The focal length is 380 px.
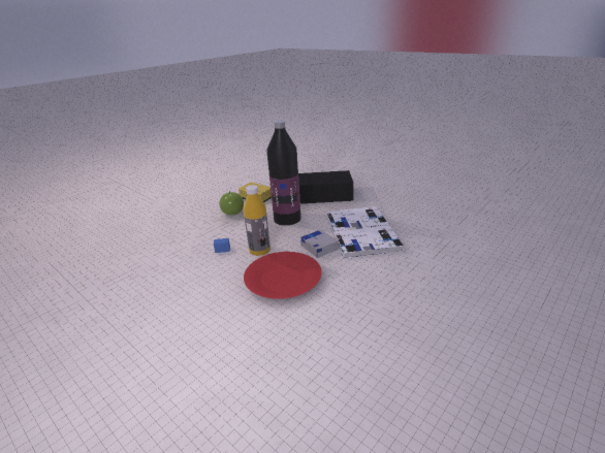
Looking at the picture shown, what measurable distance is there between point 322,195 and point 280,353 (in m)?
0.67

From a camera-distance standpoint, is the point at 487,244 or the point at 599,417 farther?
the point at 487,244

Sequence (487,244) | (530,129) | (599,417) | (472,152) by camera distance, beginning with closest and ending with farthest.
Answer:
(599,417) → (487,244) → (472,152) → (530,129)

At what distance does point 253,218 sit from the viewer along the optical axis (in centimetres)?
98.9

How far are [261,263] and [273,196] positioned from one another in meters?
0.25

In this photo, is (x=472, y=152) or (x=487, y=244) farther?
(x=472, y=152)

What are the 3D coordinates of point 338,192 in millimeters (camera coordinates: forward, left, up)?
(1295, -121, 116)

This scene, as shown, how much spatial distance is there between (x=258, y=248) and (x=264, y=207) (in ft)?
0.38

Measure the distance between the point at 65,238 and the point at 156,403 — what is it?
2.494ft

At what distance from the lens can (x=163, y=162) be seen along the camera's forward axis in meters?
1.76

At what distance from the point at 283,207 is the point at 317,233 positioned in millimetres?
149

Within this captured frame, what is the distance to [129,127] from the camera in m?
2.36

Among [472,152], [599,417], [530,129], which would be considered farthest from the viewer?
[530,129]

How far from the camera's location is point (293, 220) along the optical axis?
46.59 inches

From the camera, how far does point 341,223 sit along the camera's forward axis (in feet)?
3.76

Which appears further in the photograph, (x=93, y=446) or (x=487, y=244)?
(x=487, y=244)

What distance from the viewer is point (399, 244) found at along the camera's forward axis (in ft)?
3.38

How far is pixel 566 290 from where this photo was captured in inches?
33.76

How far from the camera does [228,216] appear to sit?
49.67 inches

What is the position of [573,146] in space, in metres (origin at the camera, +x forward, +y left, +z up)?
(1.675, -1.200, 0.357)

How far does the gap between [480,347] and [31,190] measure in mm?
1694

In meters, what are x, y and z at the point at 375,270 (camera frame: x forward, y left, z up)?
(0.960, -0.184, -0.112)

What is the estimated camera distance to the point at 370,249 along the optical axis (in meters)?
1.02
